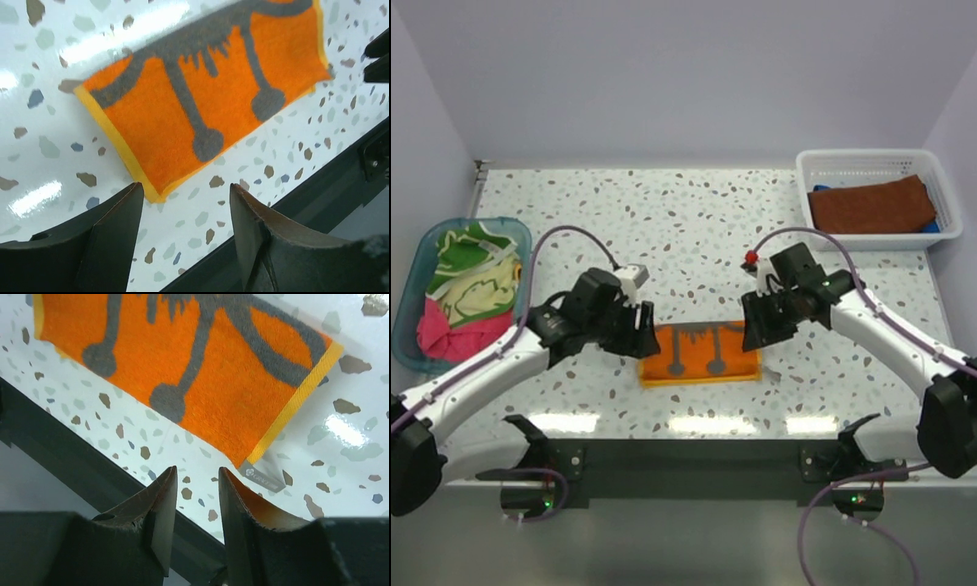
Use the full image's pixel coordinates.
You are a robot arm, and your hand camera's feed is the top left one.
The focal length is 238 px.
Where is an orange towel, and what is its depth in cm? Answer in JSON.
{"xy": [207, 91], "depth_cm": 23.1}
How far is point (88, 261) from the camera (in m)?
0.07
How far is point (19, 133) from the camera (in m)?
0.19
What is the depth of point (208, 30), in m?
0.22
